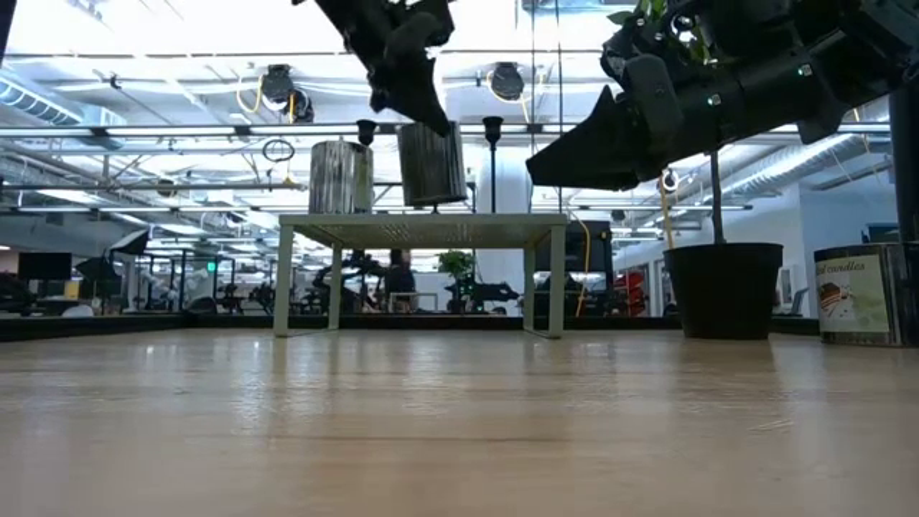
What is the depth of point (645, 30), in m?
0.33
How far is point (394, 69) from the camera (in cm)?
43.9
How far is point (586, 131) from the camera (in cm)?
34.1
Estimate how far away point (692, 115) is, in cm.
33.3
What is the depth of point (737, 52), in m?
0.35
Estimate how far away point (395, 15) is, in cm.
48.6
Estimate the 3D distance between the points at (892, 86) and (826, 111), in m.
0.05
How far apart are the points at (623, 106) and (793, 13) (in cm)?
14.3
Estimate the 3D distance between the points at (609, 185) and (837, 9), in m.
0.19
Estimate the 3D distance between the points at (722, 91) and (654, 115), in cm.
9.3
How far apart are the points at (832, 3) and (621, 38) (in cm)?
13.6
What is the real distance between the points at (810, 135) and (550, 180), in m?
0.19
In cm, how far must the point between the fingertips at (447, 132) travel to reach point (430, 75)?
6.4
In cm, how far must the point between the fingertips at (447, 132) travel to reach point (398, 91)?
7.3
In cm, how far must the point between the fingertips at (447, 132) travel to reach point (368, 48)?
11.9
